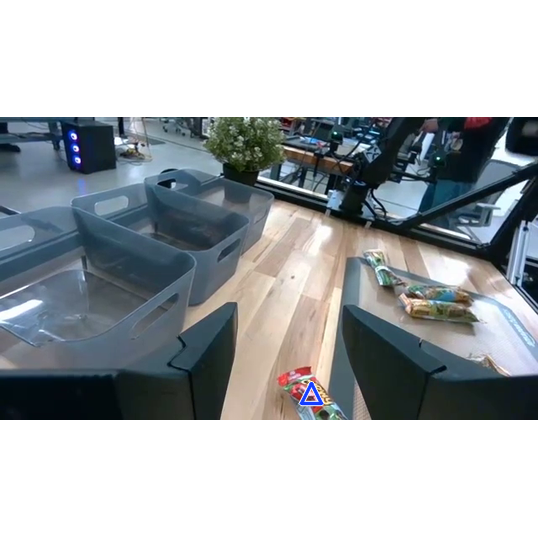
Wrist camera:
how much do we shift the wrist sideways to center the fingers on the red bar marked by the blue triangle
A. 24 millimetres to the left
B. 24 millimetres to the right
B. 24 millimetres to the right
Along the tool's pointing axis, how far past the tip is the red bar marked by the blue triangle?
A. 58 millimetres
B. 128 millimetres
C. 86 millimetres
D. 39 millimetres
C. 86 millimetres
